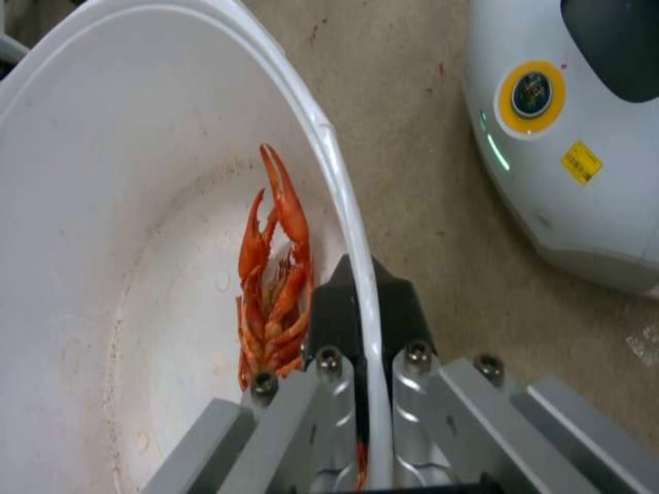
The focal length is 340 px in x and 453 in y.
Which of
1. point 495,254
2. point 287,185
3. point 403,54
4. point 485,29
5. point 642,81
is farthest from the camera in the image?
point 403,54

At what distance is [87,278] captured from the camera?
22.7 cm

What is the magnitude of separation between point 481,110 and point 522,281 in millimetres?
294

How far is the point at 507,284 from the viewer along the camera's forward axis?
69.6 centimetres

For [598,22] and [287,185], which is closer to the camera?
[287,185]

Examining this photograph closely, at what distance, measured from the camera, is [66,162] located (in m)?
0.203

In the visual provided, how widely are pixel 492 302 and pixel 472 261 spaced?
0.253 ft

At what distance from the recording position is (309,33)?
102.5cm

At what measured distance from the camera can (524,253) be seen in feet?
2.258

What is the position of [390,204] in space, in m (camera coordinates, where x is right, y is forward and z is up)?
(0.151, 0.831, 0.082)

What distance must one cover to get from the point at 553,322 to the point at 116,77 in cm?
75.1

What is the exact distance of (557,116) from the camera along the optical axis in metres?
0.466

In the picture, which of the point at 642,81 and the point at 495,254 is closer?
the point at 642,81

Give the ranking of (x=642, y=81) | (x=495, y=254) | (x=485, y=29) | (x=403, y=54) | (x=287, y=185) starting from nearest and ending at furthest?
(x=287, y=185) → (x=642, y=81) → (x=485, y=29) → (x=495, y=254) → (x=403, y=54)

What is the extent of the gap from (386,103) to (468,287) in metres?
0.405

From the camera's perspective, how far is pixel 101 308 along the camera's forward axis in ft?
0.760

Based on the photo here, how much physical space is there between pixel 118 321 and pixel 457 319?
662 millimetres

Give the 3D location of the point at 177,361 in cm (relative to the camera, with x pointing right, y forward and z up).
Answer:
(-10.0, 22.0, -5.6)

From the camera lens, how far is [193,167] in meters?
0.217

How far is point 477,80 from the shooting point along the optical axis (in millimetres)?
556

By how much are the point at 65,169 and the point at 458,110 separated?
77.0 cm

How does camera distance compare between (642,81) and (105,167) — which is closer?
(105,167)

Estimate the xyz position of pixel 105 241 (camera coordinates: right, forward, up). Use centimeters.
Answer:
(-15.4, 22.8, 0.3)
